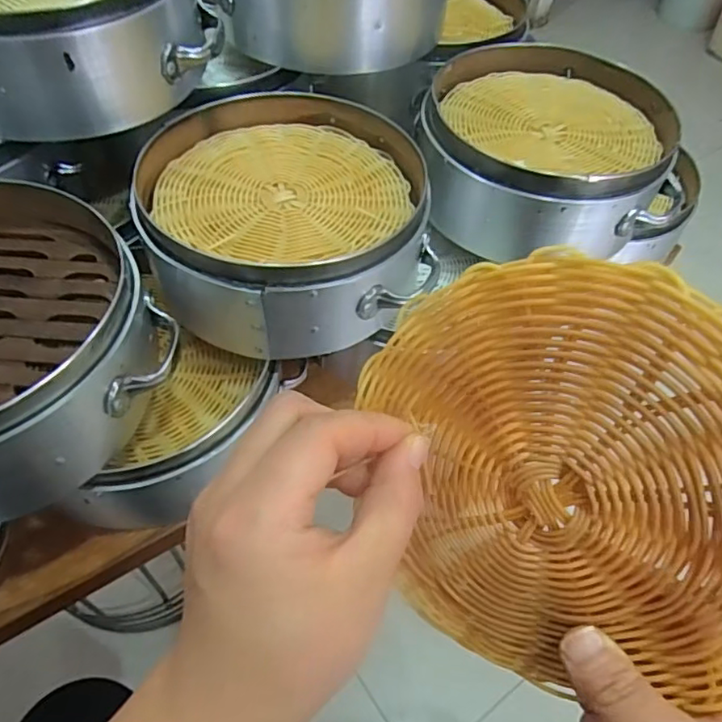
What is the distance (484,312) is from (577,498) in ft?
0.24

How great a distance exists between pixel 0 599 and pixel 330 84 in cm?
49.2

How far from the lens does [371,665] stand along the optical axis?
3.111 feet

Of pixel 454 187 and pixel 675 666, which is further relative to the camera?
pixel 454 187

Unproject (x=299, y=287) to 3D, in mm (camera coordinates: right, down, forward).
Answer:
(-36, -42, 334)

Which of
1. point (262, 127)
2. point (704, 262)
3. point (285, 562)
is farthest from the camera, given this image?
point (704, 262)

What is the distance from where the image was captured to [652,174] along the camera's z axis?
1.331 feet

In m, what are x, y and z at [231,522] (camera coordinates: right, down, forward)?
(-0.040, 0.050, 0.180)

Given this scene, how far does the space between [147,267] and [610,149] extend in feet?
1.17

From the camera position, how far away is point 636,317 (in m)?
0.18

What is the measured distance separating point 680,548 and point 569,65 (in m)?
0.46

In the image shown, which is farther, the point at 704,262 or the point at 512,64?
the point at 704,262

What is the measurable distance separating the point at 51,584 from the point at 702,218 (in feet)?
7.42

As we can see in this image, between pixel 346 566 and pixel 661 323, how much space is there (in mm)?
128

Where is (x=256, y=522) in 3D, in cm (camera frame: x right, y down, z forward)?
(-3.3, 5.0, 17.9)

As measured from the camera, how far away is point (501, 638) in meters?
0.24

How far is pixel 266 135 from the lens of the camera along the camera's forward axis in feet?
1.46

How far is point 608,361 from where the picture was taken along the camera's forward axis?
0.19m

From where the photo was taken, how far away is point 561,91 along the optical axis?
49.6 centimetres

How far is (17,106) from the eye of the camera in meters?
0.39

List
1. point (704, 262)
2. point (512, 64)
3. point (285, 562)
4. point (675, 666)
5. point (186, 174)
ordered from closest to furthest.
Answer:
point (285, 562)
point (675, 666)
point (186, 174)
point (512, 64)
point (704, 262)

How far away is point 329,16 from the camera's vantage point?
0.46 meters

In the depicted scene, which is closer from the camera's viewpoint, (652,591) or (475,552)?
(652,591)
